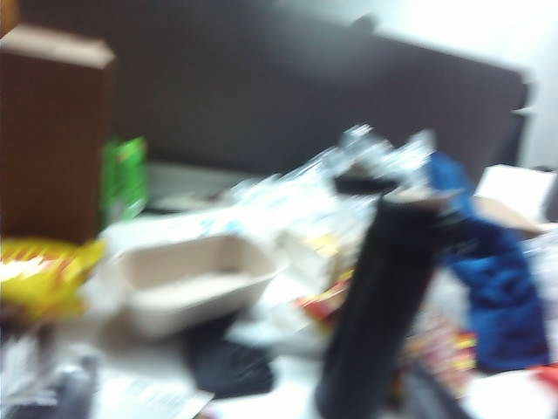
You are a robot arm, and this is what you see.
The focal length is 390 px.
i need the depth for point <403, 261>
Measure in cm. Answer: 28.3
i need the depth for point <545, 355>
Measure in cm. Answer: 48.1
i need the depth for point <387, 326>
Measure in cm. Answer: 30.2
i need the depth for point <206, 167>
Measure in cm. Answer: 74.4
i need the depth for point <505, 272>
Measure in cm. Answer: 51.4
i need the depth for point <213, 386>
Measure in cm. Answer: 34.5
